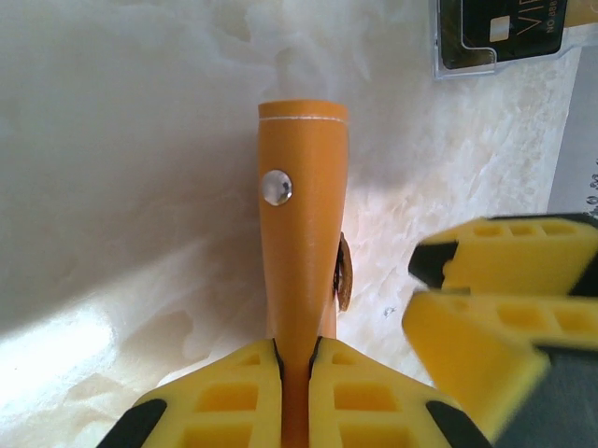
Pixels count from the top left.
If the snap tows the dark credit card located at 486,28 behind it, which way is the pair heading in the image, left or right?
left

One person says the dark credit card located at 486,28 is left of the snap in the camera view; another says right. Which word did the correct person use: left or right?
right

